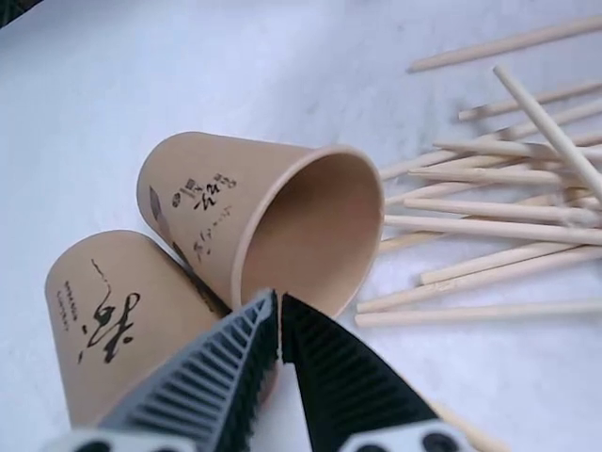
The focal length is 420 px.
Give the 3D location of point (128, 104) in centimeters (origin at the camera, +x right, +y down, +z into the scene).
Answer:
(-11.8, -8.4, 29.2)

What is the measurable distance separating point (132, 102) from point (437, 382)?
10.08 inches

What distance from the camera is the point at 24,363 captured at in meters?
0.237

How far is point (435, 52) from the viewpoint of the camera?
22.0 centimetres

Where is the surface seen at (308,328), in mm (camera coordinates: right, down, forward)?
(2, 27, 111)

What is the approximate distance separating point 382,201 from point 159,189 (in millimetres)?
87

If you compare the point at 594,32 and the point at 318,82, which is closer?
the point at 594,32

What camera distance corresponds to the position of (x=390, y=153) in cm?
20.6

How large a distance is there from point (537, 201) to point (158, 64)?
25.3cm

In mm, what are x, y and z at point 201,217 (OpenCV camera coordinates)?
(-32, -3, 138)

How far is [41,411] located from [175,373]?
0.596 feet

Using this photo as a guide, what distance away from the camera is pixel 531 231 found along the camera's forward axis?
17.0 centimetres

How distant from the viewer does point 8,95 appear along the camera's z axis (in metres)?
0.356

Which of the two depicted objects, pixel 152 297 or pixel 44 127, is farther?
pixel 44 127

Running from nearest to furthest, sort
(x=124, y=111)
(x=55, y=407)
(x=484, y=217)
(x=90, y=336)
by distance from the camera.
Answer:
1. (x=90, y=336)
2. (x=484, y=217)
3. (x=55, y=407)
4. (x=124, y=111)

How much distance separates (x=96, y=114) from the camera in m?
0.300

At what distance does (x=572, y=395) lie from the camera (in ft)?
0.482

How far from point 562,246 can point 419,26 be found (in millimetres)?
136

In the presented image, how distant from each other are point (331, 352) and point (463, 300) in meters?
0.092

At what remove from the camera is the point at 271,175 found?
12.3 cm

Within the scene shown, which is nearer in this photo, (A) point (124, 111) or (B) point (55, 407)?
(B) point (55, 407)

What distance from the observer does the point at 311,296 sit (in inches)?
7.11

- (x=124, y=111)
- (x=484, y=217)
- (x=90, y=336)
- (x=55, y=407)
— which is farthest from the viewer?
(x=124, y=111)
